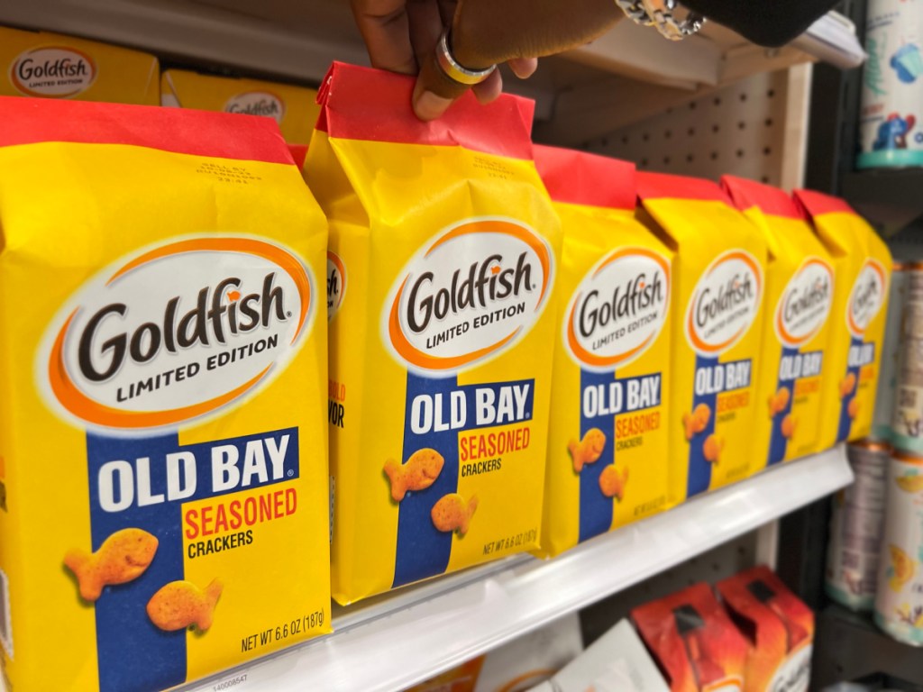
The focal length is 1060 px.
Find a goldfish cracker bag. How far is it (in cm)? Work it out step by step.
Pixel: (431, 330)
Edge pixels: (409, 78), (438, 573)
Span in pixels = sqrt((438 - 409)**2 + (573 - 78)**2) = 496 px
True span ~ 19.5 cm
Depth = focal length * true span / span in pixels = 1060 * 19.5 / 496 = 41.7 cm
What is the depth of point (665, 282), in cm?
51.1
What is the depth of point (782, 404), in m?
0.615
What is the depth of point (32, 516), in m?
0.331
